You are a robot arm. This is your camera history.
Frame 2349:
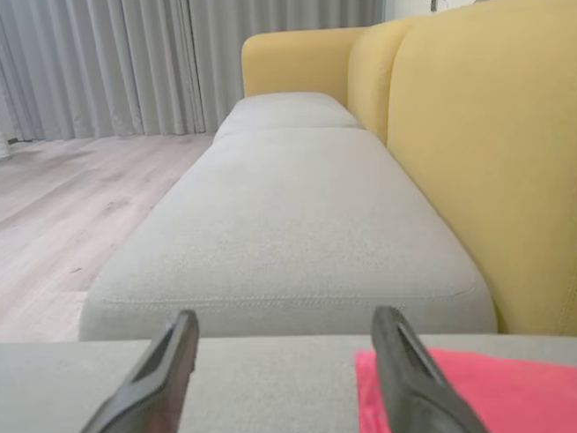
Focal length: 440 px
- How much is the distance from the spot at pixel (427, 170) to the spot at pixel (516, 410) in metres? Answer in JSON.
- {"estimate_m": 0.836}
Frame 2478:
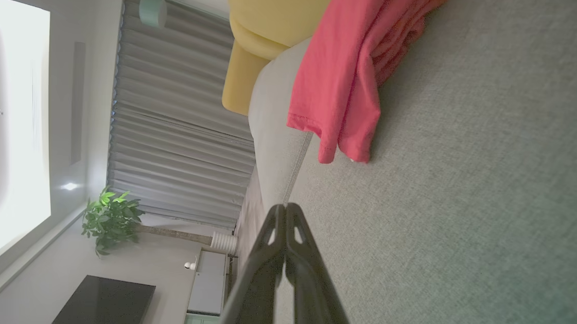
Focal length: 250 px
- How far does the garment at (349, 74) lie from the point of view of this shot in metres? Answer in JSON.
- {"estimate_m": 0.205}
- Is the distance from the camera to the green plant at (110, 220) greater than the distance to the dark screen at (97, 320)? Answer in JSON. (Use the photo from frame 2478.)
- {"estimate": true}
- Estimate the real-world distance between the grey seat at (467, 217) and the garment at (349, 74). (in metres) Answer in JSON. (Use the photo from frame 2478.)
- {"estimate_m": 0.131}
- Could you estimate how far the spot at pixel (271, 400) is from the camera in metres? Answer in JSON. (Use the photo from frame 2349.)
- {"estimate_m": 0.301}
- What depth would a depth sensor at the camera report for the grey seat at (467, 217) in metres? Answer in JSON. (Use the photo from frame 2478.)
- {"estimate_m": 0.129}
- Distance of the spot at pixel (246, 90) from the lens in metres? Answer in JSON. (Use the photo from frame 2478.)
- {"estimate_m": 2.821}
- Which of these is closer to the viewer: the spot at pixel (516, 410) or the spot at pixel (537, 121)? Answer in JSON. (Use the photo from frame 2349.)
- {"estimate": "spot at pixel (516, 410)"}
